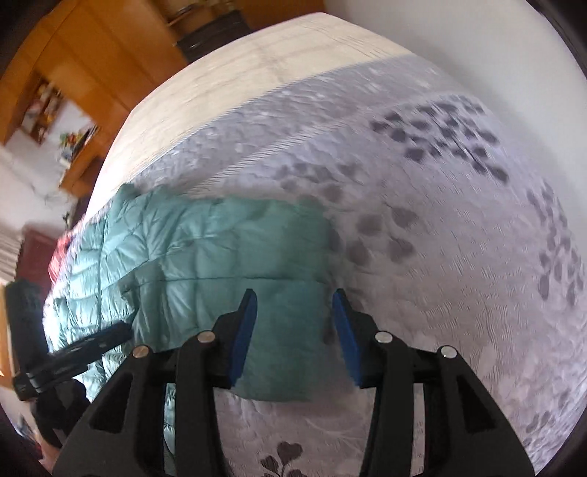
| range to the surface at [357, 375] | 6.6 centimetres |
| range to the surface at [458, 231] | 16.6 centimetres |
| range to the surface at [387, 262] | 18.0 centimetres |
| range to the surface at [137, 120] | 60.5 centimetres |
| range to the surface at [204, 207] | 23.3 centimetres |
